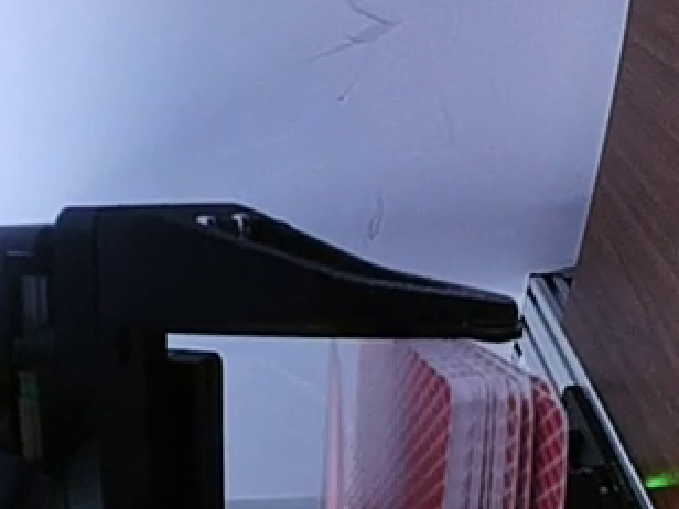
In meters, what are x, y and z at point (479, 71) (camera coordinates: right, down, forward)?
(0.099, -0.129, 0.511)

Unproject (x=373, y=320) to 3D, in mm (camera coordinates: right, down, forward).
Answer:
(6, 12, 135)

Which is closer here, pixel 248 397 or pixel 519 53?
pixel 519 53

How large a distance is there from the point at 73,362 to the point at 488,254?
495 mm

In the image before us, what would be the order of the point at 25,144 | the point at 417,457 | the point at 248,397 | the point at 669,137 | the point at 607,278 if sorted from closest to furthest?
the point at 417,457
the point at 669,137
the point at 607,278
the point at 25,144
the point at 248,397

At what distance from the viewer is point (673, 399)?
393mm

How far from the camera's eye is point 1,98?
1.630 ft

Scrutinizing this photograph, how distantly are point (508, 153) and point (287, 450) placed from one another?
13.02 inches

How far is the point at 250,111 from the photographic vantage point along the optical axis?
0.519 metres

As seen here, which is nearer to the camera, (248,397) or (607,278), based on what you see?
(607,278)

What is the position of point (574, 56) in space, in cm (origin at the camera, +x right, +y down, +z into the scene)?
(16.7, -14.2, 50.4)

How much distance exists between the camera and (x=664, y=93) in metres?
0.399

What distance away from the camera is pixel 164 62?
1.624 feet

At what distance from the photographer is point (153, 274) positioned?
13.3 cm

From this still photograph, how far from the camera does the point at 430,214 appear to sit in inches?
22.58

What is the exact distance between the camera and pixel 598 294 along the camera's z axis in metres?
0.497

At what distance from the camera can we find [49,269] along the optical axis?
0.446ft

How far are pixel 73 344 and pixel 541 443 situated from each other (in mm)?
86

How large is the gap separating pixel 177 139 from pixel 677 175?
33.7 centimetres

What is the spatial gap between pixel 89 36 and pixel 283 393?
1.100 feet

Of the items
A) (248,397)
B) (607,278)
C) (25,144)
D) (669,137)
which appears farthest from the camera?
(248,397)

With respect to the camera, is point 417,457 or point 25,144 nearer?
point 417,457

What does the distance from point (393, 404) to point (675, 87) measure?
0.332 metres
